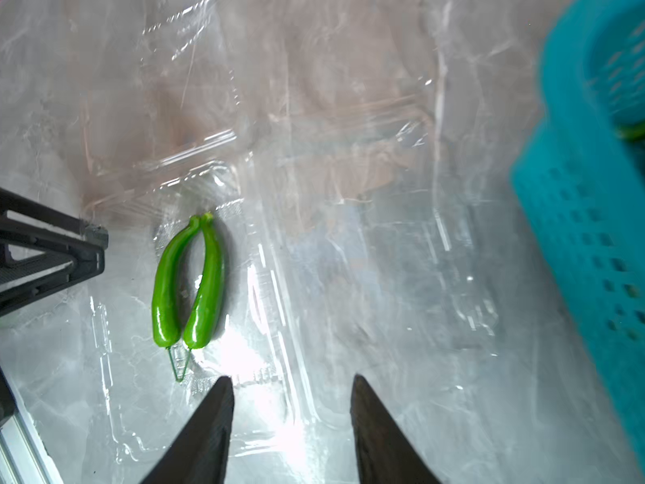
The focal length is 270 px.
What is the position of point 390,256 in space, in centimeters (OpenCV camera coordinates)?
(5.0, 1.0, 21.2)

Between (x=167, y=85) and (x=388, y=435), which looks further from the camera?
(x=167, y=85)

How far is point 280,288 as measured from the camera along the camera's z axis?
0.716 feet

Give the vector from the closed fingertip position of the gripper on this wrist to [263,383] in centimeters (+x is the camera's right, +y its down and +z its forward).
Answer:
(-3.7, 5.6, 12.0)

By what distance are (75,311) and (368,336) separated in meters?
0.270

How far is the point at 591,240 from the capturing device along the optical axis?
141mm

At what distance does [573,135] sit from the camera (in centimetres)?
10.6

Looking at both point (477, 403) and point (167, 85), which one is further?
point (167, 85)

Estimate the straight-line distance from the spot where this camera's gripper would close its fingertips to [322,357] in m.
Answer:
0.122

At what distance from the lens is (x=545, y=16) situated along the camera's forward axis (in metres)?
0.212

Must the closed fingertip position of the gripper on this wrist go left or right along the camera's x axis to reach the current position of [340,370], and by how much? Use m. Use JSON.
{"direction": "right", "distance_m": 0.023}

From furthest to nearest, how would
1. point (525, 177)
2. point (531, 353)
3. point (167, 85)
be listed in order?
point (167, 85) > point (531, 353) > point (525, 177)

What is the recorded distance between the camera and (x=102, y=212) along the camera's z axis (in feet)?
0.781

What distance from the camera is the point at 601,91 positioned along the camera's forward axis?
107 millimetres

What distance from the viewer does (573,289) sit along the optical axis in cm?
18.1

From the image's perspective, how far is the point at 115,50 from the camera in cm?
24.7

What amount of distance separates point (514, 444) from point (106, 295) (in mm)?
338

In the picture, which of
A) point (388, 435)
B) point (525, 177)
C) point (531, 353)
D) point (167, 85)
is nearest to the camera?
point (388, 435)

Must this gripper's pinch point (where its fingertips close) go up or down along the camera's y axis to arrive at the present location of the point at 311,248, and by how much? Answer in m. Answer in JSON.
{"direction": "up", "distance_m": 0.045}

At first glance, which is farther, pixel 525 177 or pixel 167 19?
pixel 167 19

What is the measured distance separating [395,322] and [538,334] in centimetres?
9.0

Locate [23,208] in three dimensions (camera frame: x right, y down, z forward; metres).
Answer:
(-0.207, -0.021, 0.164)

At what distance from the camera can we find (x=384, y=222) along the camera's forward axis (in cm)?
21.4

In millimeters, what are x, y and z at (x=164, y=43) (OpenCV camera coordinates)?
(-152, -178, 242)

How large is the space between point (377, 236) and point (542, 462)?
0.558 feet

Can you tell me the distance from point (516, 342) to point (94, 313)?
1.132 ft

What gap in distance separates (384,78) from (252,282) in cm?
18.6
